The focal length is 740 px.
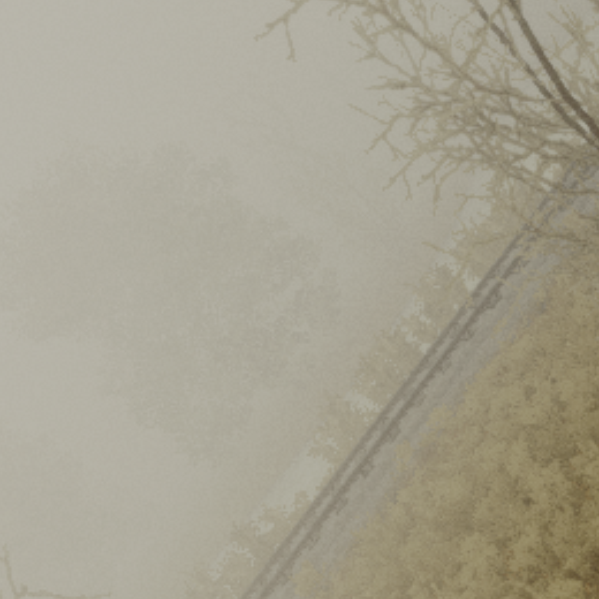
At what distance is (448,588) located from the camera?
10.3 metres

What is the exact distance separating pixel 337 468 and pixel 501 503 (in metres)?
10.1

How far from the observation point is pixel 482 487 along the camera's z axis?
461 inches

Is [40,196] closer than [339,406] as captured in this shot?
No

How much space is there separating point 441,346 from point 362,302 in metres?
27.0

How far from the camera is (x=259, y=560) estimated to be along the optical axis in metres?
21.3

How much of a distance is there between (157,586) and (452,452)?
28433mm

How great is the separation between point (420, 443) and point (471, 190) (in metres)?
29.3

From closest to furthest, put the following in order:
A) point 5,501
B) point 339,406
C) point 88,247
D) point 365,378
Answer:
1. point 365,378
2. point 339,406
3. point 88,247
4. point 5,501

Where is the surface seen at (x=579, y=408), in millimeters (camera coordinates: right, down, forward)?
(4108, 1616, 10173)

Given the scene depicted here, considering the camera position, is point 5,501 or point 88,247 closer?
point 88,247

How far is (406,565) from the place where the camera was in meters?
11.8

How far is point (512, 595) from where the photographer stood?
343 inches

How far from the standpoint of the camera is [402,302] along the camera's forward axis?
3407cm

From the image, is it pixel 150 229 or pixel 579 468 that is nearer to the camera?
pixel 579 468

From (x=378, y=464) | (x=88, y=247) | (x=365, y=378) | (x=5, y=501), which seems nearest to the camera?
(x=378, y=464)

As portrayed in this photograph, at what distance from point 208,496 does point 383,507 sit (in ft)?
110

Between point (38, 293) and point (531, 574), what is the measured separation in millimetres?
33488
